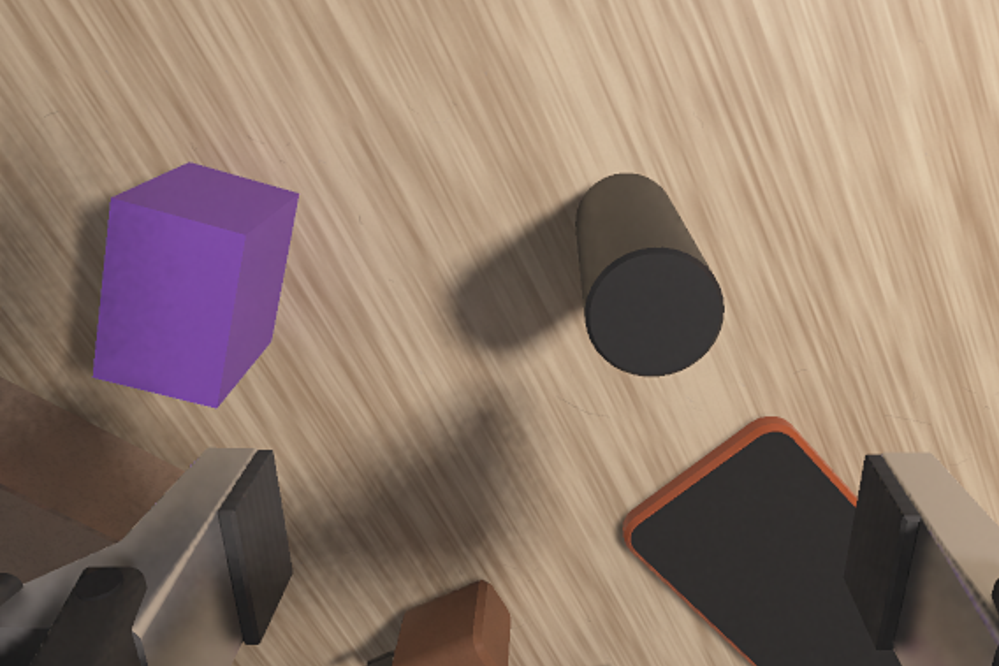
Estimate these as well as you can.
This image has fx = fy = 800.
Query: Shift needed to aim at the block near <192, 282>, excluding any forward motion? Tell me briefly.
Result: 9.4 cm to the left and 0.5 cm up, then it's aligned.
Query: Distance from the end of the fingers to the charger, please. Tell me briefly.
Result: Around 16.5 cm, I'd say.
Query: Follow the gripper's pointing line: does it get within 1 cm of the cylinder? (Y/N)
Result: N.
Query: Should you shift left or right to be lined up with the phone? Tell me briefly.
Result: Right, I think.
